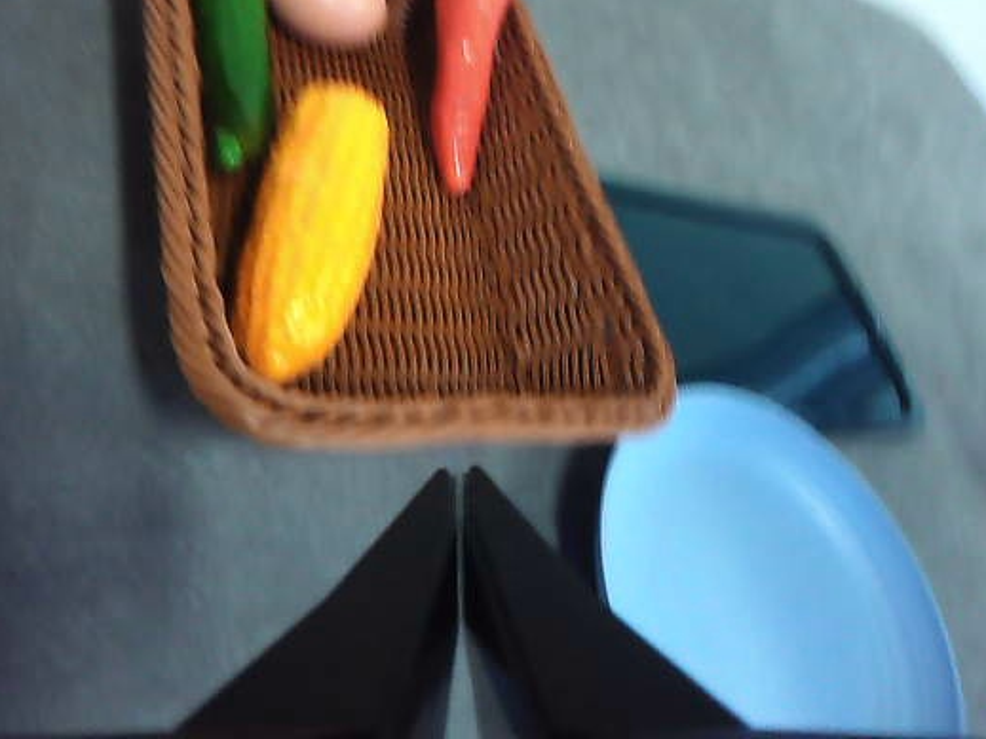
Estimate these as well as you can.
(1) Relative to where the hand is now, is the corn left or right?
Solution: Left
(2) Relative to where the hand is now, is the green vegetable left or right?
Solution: Left
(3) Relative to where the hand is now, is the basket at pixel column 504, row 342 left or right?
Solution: Right
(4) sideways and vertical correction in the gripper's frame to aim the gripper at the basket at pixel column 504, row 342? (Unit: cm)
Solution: Right by 1.9 cm and down by 9.4 cm
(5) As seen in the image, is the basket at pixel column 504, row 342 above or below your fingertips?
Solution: Above
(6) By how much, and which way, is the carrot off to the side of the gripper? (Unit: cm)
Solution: Right by 0.5 cm
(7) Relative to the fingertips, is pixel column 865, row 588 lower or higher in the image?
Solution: Lower
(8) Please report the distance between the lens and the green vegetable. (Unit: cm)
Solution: 37.1 cm
